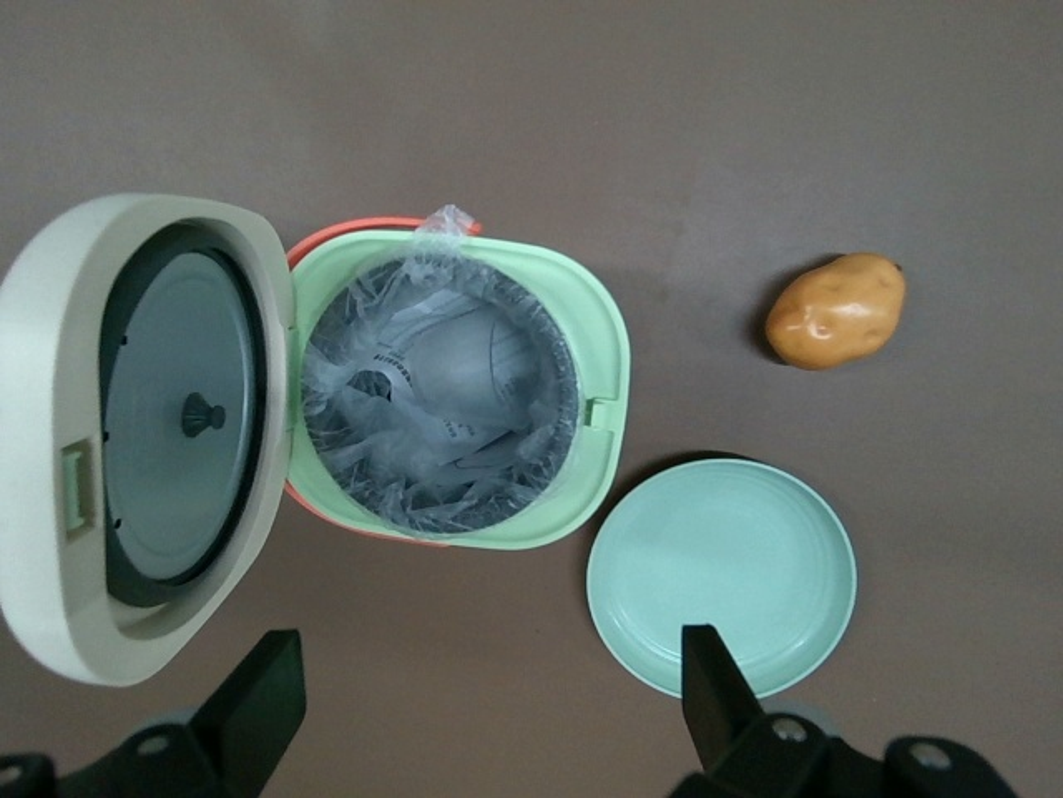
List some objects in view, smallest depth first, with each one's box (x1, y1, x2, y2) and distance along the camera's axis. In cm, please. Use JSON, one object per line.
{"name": "clear plastic bag", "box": [302, 206, 580, 535], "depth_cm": 31.6}
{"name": "brown potato", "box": [766, 253, 905, 371], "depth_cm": 40.6}
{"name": "light green plate", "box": [588, 459, 857, 697], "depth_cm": 49.3}

